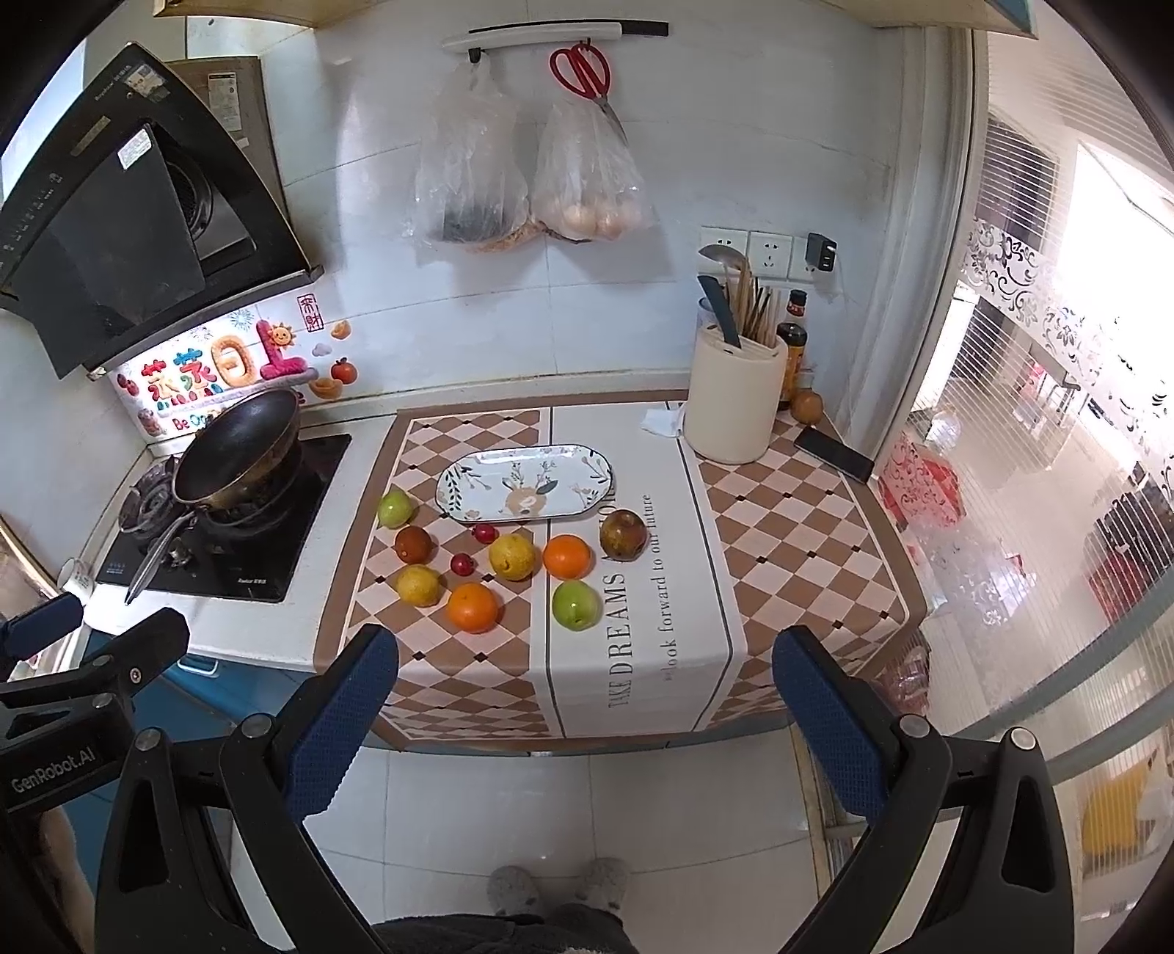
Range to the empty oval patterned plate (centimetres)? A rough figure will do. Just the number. 73
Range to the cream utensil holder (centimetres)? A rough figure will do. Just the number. 66
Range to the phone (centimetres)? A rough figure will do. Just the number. 74
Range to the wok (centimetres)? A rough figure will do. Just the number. 73
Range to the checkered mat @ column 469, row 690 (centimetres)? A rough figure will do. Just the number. 55
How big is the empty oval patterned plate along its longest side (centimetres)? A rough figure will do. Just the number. 29
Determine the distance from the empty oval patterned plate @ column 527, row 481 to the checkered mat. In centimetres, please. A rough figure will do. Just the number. 34
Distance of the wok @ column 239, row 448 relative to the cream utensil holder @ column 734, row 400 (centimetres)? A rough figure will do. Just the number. 94
